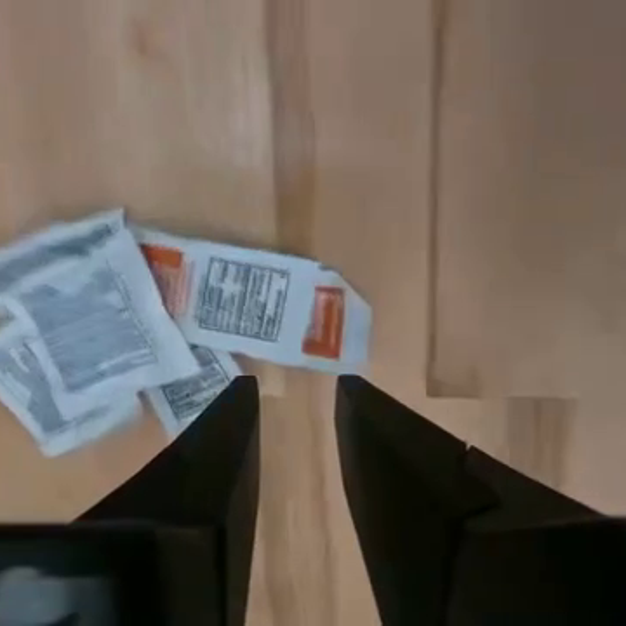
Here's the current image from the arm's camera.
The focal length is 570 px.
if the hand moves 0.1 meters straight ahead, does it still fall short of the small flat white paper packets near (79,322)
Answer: No.
